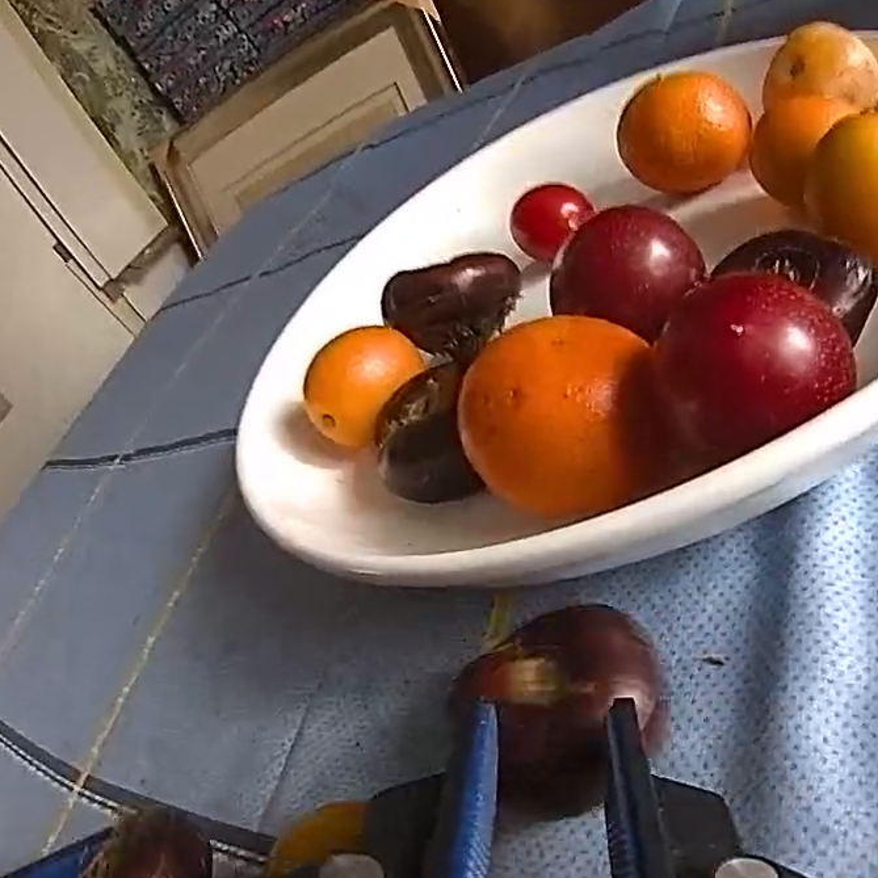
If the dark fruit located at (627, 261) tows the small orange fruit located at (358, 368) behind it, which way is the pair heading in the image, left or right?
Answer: right
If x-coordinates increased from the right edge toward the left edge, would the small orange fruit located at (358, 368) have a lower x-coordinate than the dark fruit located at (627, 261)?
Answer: no
